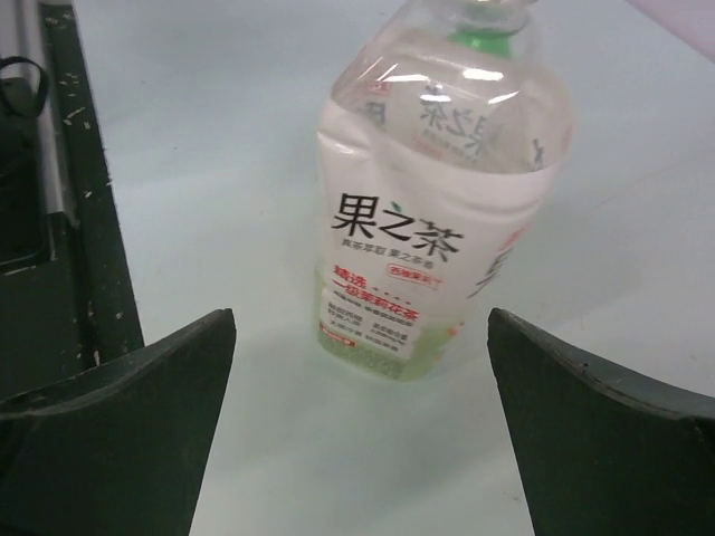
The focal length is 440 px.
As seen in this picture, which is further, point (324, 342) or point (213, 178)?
point (213, 178)

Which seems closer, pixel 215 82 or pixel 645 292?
pixel 645 292

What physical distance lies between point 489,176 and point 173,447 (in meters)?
0.113

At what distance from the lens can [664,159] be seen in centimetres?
43.3

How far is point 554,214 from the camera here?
370 mm

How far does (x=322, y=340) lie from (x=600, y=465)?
19.4 cm

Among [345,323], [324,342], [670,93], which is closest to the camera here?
[345,323]

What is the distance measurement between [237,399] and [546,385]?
7.80 inches

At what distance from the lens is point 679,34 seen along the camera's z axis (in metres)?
0.580

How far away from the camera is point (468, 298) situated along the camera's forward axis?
183 mm

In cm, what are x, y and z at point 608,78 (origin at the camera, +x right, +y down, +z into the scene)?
(29.2, -22.8, 51.4)

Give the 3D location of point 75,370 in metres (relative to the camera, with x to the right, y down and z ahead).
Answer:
(-0.167, 0.058, 0.251)

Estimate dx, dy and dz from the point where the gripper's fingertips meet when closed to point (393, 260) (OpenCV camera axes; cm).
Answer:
(1.4, -2.1, 2.5)

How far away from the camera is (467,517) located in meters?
0.231

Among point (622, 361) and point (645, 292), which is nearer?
point (622, 361)

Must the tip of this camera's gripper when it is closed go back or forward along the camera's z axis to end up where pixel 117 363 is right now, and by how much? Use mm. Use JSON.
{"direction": "back", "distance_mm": 51}

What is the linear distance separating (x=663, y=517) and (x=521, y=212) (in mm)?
96

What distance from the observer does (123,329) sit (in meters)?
0.273

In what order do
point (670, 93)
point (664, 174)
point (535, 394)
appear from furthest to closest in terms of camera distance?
point (670, 93)
point (664, 174)
point (535, 394)

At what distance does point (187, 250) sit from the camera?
1.018ft

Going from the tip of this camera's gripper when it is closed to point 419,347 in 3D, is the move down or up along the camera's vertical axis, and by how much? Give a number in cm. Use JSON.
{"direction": "down", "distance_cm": 2.2}

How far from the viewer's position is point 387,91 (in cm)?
13.8

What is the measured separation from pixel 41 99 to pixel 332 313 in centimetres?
33.8

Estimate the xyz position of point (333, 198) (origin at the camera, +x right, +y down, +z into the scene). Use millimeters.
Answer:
(-11, -27, 164)

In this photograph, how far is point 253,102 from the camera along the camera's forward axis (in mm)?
414

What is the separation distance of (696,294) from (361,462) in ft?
0.955

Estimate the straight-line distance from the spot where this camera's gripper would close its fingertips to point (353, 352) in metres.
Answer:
0.107
